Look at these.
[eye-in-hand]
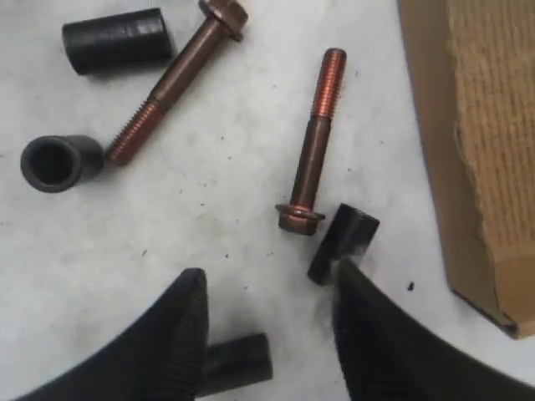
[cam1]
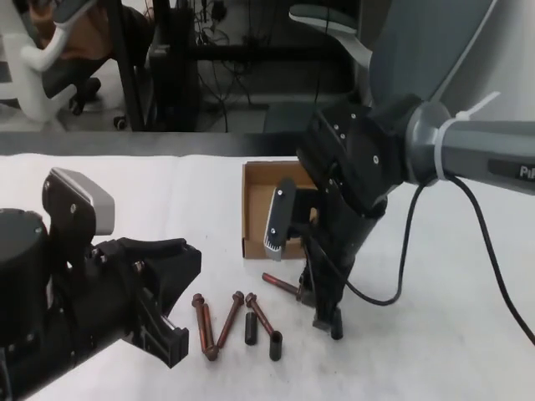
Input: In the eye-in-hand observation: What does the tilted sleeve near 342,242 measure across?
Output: 1.8cm
